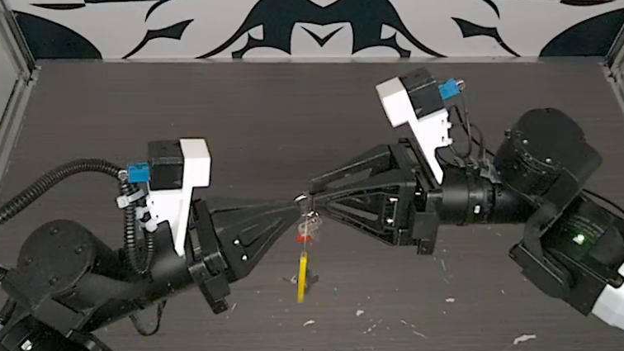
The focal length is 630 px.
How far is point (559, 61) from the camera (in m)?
1.252
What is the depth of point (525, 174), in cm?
49.4
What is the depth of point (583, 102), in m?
1.190
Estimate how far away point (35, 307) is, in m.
0.438
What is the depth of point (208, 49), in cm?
124.9
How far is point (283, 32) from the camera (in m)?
1.220
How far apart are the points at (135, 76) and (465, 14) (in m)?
0.650
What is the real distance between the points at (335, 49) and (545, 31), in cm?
41.0
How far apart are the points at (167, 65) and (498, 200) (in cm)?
84.5
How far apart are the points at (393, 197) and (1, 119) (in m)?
0.938
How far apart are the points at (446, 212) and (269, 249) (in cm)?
15.7
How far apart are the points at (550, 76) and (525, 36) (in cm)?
9.4
